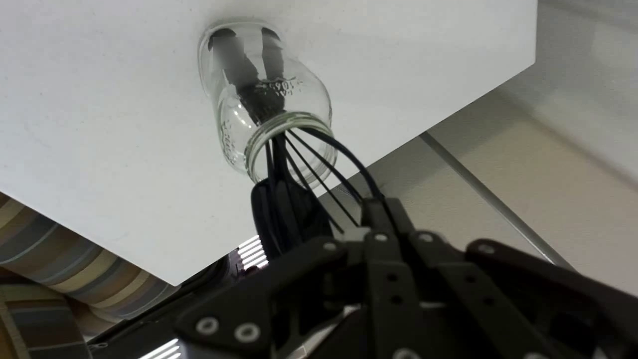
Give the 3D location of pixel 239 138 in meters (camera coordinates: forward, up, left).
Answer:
(0.231, 0.027, 0.050)

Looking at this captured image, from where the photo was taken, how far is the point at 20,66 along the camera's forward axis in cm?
29.7

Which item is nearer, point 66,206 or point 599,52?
point 66,206

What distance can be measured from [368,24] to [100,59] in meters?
0.256

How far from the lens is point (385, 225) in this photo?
5.51 inches

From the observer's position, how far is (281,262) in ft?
0.363

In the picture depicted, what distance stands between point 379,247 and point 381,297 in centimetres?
3.3

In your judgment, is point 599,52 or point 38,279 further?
point 599,52

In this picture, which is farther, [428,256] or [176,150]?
[176,150]

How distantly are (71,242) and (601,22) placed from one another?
3.226ft

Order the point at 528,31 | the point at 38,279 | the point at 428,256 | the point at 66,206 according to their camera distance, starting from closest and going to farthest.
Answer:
the point at 428,256 < the point at 66,206 < the point at 528,31 < the point at 38,279

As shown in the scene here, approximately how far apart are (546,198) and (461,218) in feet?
0.637

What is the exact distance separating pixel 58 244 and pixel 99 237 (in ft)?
0.311

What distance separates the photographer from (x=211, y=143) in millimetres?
408

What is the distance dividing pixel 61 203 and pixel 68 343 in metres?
0.268

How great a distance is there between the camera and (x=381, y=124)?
48.5 cm

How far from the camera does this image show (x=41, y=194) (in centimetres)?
37.4

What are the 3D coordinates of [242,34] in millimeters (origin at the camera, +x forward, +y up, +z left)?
(313, 126, 65)

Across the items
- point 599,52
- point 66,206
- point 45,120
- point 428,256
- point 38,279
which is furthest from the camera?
point 599,52

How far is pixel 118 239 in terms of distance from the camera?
1.470 ft

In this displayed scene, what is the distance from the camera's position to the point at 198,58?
0.343 meters

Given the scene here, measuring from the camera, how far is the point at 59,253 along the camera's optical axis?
19.28 inches

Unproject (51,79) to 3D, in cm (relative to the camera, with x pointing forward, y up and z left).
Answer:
(31.1, 8.6, 22.7)
